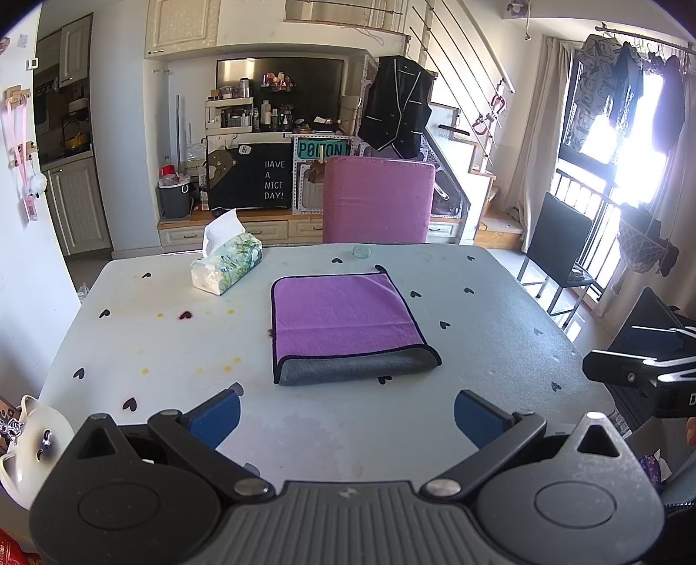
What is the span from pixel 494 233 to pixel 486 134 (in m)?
0.931

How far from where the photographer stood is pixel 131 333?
1.845 feet

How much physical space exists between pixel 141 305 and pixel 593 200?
3145 millimetres

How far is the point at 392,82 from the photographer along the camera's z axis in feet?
5.461

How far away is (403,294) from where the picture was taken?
0.756 m

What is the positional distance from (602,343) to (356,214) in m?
2.078

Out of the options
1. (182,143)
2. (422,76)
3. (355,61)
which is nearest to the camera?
(422,76)

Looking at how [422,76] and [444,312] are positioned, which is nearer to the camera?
[444,312]

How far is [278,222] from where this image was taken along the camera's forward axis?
223.6cm

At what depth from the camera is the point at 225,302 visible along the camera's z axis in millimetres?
671

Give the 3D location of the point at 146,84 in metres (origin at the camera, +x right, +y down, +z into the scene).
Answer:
(-1.288, -1.499, 1.378)

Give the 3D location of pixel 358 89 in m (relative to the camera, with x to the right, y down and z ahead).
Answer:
(0.083, -1.525, 1.788)

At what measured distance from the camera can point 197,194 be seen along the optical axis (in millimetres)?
2167

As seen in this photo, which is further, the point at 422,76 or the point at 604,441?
the point at 422,76

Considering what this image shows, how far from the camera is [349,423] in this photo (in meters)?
0.480

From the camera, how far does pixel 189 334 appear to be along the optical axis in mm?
586

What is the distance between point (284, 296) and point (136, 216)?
6.462 ft

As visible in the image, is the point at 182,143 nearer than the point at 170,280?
No

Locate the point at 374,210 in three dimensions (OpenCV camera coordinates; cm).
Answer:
(18.4, -70.3, 205.4)

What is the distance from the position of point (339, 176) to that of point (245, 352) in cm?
161.3

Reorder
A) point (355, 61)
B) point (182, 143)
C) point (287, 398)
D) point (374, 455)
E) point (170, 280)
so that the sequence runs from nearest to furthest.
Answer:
point (374, 455)
point (287, 398)
point (170, 280)
point (355, 61)
point (182, 143)

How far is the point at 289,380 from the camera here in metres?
0.518

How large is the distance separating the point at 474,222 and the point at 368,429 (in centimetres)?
255.6
